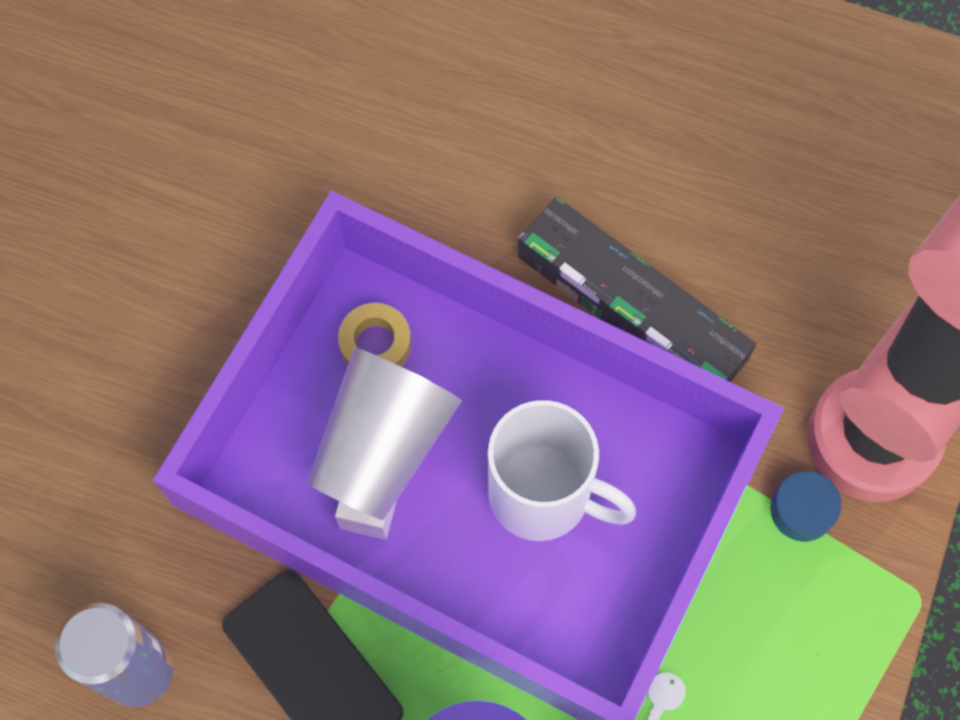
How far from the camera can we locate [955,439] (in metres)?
1.169

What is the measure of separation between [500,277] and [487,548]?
0.673 ft

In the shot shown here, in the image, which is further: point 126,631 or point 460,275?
point 460,275

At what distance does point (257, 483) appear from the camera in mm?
1156

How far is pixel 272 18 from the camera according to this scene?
129.9 cm

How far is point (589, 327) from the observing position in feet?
3.677

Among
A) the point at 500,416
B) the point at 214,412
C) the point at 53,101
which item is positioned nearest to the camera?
the point at 214,412

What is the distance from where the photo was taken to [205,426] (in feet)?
3.602

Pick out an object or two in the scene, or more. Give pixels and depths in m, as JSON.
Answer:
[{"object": "mug", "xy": [548, 470], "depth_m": 1.154}]

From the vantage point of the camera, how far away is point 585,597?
44.29 inches

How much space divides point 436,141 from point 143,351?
0.297 meters

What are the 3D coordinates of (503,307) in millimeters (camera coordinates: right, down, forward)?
(18, -41, 1164)

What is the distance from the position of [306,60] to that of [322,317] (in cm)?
23.8

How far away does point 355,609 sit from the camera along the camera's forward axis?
3.693 ft

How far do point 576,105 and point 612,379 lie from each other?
24.7cm

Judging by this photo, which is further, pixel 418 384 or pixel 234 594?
pixel 234 594

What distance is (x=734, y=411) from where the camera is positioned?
1.119 meters

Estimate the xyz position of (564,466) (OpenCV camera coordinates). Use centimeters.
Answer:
(6.5, 8.2, 115.5)
